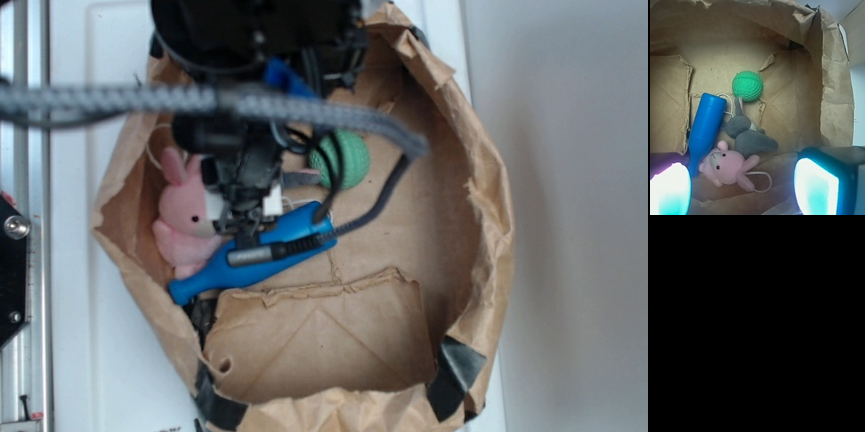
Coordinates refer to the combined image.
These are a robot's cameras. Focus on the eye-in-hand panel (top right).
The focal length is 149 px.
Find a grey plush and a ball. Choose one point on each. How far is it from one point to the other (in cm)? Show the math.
Grey plush: at (746, 136), depth ≈ 18.0 cm
Ball: at (747, 86), depth ≈ 19.0 cm
Difference in the image plane ≈ 6.3 cm
Depth difference = 19.0 - 18.0 = 1.0 cm
Straight-line distance = √(difference in the image plane² + depth difference²) = √(6.3² + 1.0²) = 6.4 cm
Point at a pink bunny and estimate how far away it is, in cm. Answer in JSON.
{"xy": [726, 167], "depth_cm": 16.6}
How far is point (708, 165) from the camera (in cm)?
17.7
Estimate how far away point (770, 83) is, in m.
0.220
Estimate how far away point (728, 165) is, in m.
0.167
